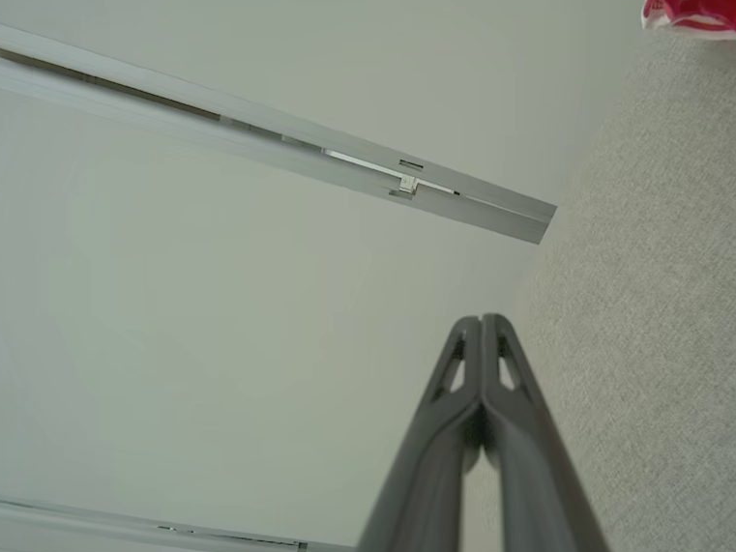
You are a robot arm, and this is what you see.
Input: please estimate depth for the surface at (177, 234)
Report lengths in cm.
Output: Somewhere near 83.1 centimetres.
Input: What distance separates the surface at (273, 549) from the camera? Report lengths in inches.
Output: 49.1 inches, roughly.
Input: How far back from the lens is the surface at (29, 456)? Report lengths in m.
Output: Somewhere near 1.149 metres.
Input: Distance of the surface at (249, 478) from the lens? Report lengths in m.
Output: The depth is 1.137 metres.
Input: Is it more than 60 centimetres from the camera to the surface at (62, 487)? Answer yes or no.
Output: yes
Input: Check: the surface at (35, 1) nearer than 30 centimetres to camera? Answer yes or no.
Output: no
